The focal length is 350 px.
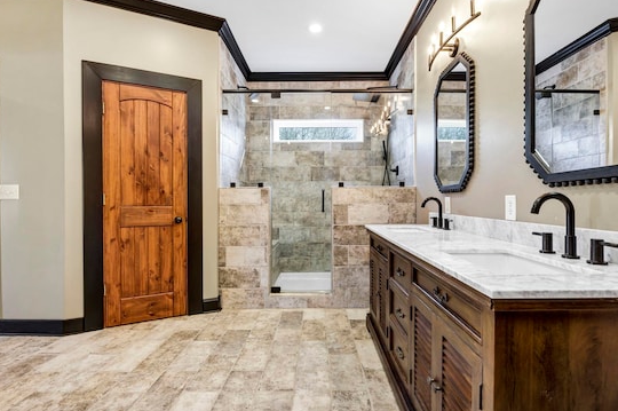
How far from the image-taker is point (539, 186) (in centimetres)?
157

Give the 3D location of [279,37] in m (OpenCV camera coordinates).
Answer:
(-0.31, -1.84, 3.83)

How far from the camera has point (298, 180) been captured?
4.89 meters

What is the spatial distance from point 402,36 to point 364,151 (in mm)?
1640

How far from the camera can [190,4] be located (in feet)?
10.7

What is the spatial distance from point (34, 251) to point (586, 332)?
11.9ft

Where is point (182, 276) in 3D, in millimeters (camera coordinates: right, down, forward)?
(-1200, 677, 3401)

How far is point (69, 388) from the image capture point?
2122mm

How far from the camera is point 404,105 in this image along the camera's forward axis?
12.4 feet

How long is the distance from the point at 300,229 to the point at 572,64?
11.4 ft

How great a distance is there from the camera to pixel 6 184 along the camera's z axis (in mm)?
2980

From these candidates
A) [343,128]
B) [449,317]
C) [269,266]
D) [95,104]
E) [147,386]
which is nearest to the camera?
[449,317]

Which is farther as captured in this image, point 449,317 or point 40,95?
point 40,95

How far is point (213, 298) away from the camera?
3.54 meters

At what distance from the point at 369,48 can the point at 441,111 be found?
1.76 metres

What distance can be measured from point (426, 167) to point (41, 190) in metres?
3.29

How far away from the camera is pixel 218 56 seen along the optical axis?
11.7 ft

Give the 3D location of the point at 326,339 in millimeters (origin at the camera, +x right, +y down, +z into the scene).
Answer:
(146, 1064, 2777)

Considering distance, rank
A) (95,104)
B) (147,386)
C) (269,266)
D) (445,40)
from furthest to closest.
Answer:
(269,266), (95,104), (445,40), (147,386)

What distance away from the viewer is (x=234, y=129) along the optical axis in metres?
4.20

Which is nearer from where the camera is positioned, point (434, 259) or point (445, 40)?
point (434, 259)

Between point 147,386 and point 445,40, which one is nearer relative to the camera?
point 147,386

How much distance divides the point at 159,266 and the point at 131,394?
1.42 meters
